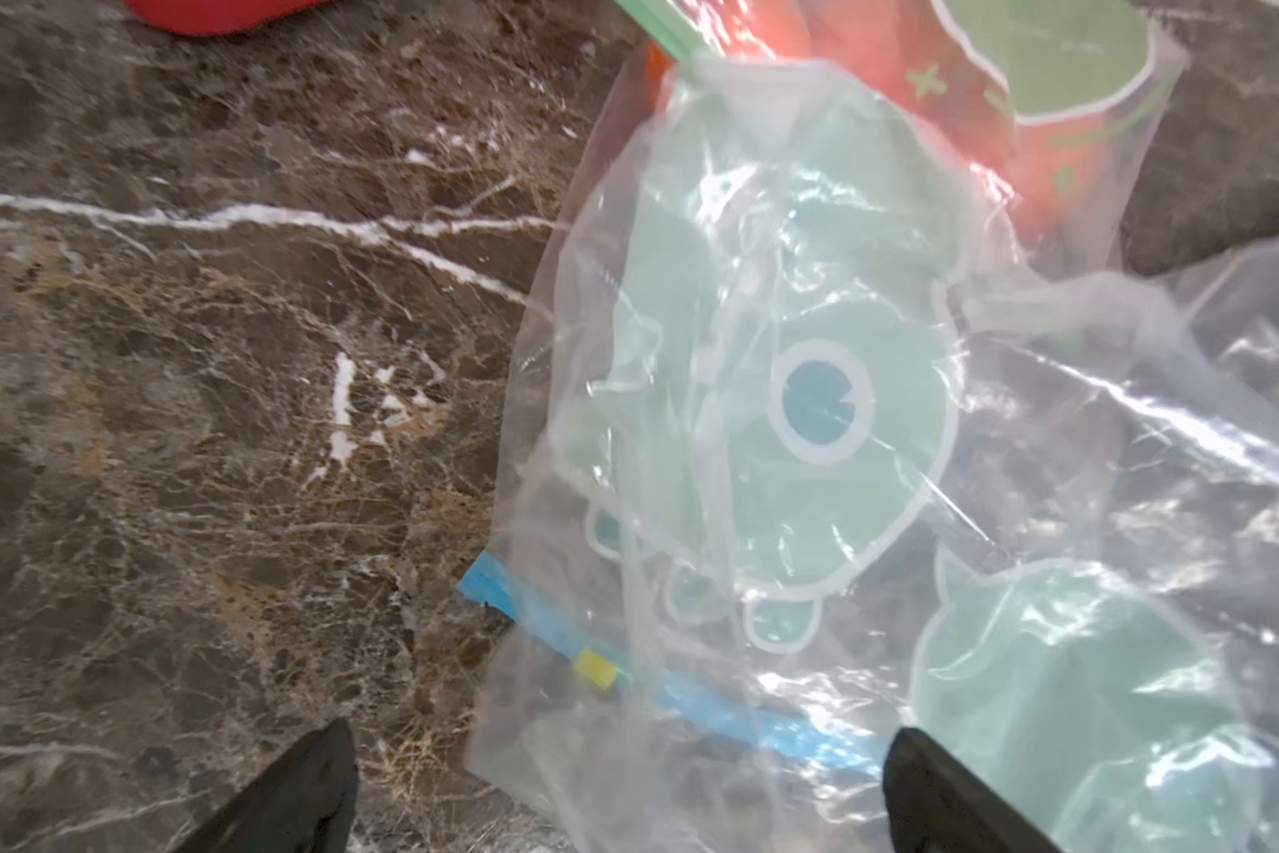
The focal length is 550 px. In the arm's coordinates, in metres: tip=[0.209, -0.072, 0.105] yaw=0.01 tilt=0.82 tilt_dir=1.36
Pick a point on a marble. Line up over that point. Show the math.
Marble: pixel (187, 260)
Going straight down, the gripper lands at: (545, 706)
Error right in the image ≈ -0.137 m
Error up in the image ≈ 0.142 m
Image right, in the arm's axes = (cos(yaw), sin(yaw)) = (cos(0.01), sin(0.01)) = (1.000, 0.010)
Image up, in the arm's axes = (-sin(yaw), cos(yaw)) = (-0.010, 1.000)
Move = error right * image right + error up * image up = -0.137 * (1.000, 0.010) + 0.142 * (-0.010, 1.000) = (-0.138, 0.141) m
Goal = tip + move = (0.209, -0.072) + (-0.138, 0.141) = (0.071, 0.069) m
Length of the move = sqrt((-0.138)^2 + 0.141^2) = 0.197 m
Lined up before moving (within 0.02 m)? 0.197 >= 0.02, so no
